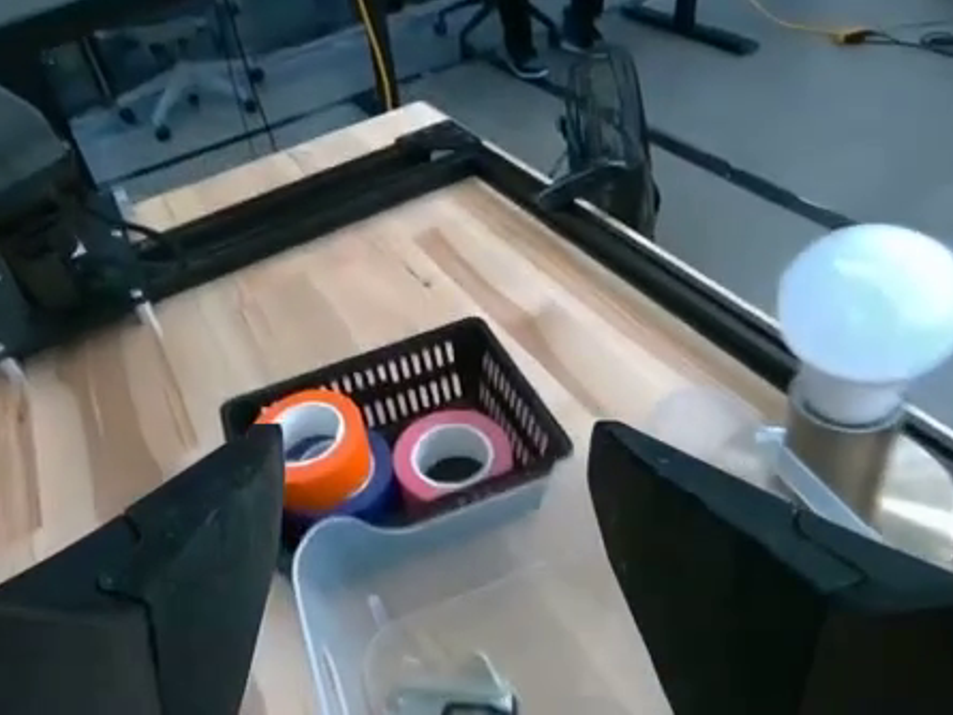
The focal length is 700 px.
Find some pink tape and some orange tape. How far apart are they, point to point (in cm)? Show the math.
Pink tape: pixel (450, 450), depth ≈ 38.1 cm
Orange tape: pixel (318, 416), depth ≈ 37.4 cm
Offset across the image ≈ 7.4 cm
Depth offset = 38.1 - 37.4 = 0.7 cm
Straight-line distance = √(offset across the image² + depth offset²) = √(7.4² + 0.7²) = 7.4 cm
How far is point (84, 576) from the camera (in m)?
0.061
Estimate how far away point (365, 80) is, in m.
3.056
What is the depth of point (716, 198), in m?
1.986
